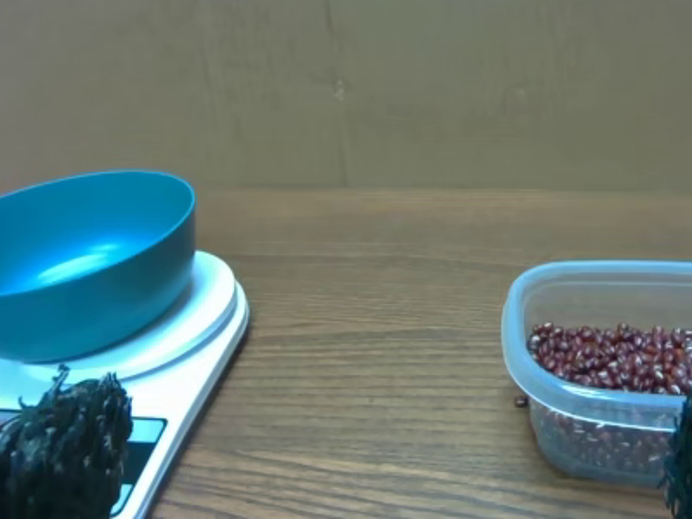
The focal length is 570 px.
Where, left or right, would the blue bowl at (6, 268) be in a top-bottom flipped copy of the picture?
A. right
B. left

B

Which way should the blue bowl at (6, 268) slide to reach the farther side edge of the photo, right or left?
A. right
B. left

A

